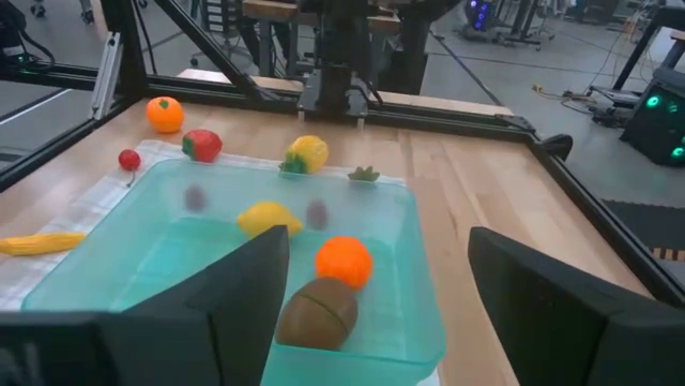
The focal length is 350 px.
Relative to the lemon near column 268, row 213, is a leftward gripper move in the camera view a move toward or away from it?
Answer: toward
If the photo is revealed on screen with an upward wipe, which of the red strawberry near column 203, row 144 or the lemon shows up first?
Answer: the lemon
